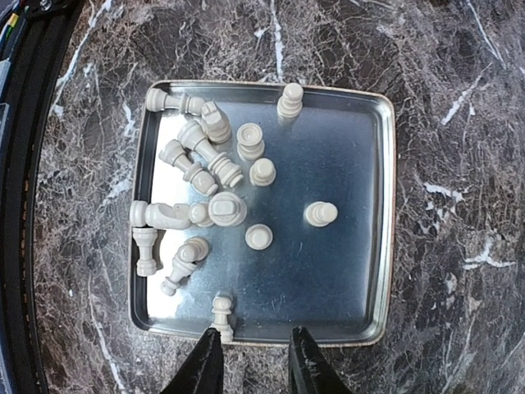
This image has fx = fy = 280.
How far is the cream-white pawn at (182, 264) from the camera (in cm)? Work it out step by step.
Actual size: about 1.4 cm
Edge pixels: (174, 257), (192, 273)
Apparent size = sqrt((192 - 174)^2 + (273 - 257)^2) = 24 px
Distance from the camera = focal length * actual size / apparent size = 280 * 1.4 / 24 = 16.3 cm
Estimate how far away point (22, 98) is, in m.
0.18
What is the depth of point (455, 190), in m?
0.18
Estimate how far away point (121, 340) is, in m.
0.17
